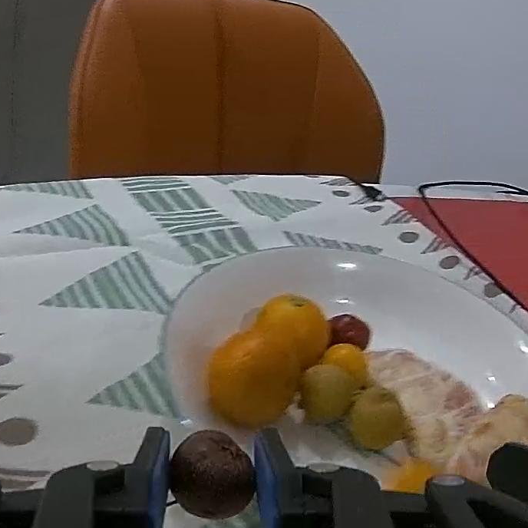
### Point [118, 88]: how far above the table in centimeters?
2.9 cm

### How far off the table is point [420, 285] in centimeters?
3.5 cm

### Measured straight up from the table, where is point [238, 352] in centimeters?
3.8 cm

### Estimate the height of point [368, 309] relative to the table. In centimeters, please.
1.9 cm

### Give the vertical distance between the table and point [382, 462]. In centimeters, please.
0.0 cm

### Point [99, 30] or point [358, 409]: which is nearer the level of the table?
point [358, 409]

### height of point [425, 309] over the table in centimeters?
2.6 cm

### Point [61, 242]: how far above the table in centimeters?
0.0 cm

